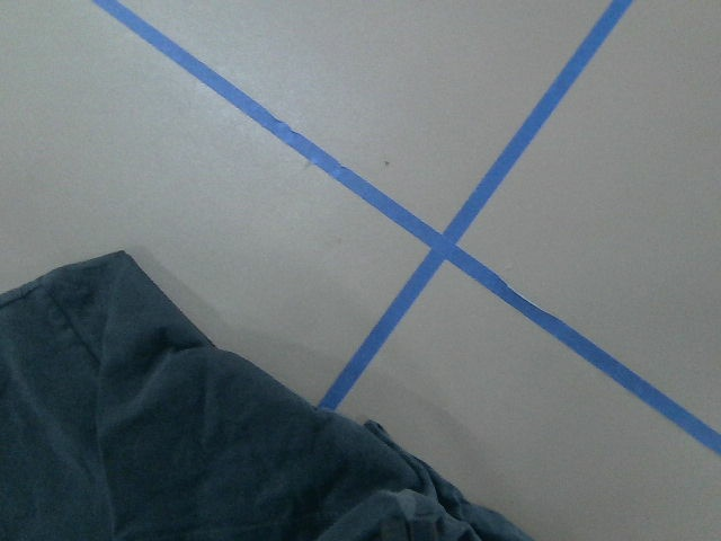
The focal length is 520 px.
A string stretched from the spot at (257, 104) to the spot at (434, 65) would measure 11 cm.
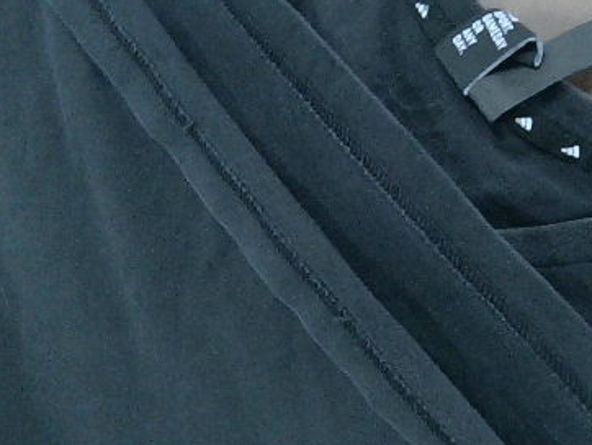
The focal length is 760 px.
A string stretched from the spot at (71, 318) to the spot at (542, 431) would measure 21 cm.
